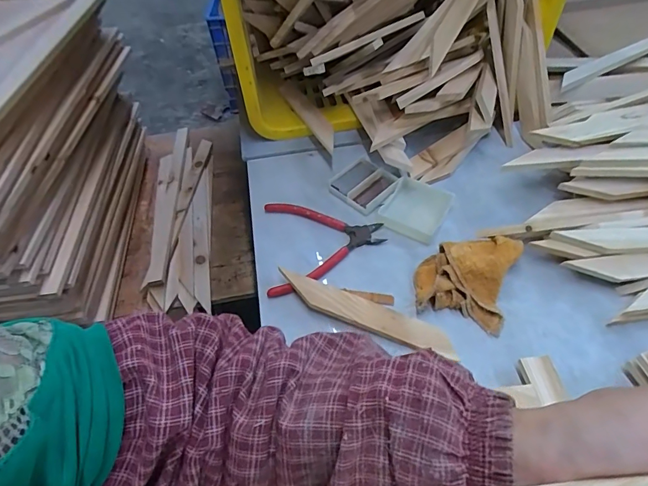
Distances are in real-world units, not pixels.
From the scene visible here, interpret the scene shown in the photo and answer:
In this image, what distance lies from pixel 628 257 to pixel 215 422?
1.425 feet

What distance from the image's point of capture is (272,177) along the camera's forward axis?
581mm

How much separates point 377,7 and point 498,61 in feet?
0.62

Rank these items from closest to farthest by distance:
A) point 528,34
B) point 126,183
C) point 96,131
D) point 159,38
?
point 528,34
point 96,131
point 126,183
point 159,38

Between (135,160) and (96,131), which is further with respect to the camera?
(135,160)

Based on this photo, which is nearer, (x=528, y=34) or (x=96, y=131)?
(x=528, y=34)

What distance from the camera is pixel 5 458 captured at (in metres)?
0.15

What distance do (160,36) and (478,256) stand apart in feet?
8.31

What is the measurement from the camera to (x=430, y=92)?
53.6 centimetres

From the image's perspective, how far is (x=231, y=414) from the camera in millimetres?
215

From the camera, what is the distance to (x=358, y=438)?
0.19 metres

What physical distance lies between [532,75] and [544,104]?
0.142ft

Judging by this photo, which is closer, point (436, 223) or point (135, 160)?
point (436, 223)

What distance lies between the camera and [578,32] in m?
0.82

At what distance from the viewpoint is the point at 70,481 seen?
17.5 cm

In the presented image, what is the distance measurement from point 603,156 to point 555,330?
209mm

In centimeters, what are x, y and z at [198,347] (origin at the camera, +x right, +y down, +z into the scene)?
(-7.0, 5.9, 23.4)

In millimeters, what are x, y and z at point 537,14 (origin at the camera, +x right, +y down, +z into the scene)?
(280, -300, 545)

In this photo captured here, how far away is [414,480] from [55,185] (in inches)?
22.62

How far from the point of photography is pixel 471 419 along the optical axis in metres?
0.19

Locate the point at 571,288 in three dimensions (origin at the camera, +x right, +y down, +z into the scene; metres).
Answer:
(0.263, 0.048, 0.442)

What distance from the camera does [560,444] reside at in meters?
0.18

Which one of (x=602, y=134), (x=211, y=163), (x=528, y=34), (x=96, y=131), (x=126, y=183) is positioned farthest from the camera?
(x=211, y=163)
